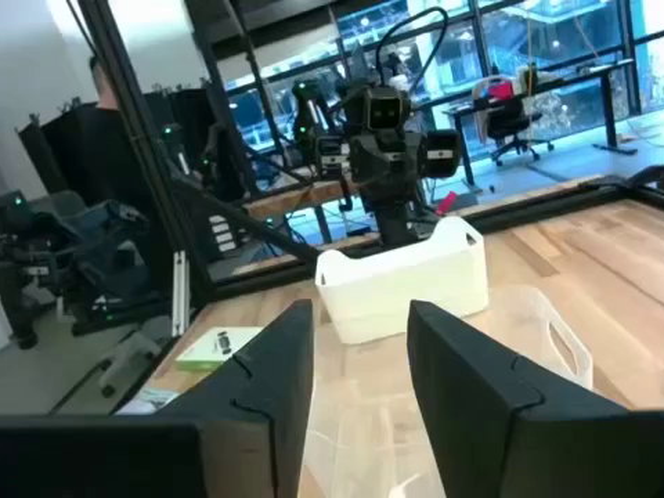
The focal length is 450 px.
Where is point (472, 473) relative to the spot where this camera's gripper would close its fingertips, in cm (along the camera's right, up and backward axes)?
(1.4, -1.8, 3.6)

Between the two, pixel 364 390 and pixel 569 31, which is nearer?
pixel 364 390

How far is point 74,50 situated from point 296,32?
1.832m

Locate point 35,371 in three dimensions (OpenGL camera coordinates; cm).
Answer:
(-202.8, -83.8, -301.9)

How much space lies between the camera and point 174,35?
137.75 inches

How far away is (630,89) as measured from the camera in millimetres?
3745

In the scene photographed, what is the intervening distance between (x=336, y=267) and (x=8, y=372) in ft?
11.655

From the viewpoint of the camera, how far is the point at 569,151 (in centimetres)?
385.9

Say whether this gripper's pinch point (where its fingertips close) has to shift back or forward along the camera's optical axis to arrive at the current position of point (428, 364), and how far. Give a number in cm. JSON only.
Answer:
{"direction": "back", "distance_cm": 1.8}

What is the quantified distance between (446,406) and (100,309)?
927 millimetres

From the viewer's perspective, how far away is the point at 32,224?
0.749m

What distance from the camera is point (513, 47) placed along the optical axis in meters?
3.688

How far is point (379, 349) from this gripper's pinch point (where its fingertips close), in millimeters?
408

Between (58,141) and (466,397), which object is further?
(58,141)

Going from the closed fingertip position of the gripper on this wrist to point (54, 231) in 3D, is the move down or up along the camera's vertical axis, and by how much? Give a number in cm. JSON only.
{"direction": "up", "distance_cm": 5.0}

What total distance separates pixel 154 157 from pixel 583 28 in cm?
404.4

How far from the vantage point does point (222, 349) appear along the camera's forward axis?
58.4cm

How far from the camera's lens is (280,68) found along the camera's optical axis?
12.556ft

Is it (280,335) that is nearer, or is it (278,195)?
(280,335)

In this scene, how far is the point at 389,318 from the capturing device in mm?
513

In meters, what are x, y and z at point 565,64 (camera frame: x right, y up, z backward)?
(1.913, 1.514, -3.697)

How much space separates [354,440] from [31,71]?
175.26 inches

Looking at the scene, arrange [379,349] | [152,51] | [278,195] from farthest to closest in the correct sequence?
[152,51] > [278,195] > [379,349]

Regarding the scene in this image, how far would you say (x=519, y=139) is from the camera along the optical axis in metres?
3.796

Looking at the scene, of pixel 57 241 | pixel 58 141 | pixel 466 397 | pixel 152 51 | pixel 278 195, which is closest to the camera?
pixel 466 397

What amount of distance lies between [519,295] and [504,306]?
0.086 feet

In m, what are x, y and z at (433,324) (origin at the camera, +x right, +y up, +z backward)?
(0.020, -0.015, -0.090)
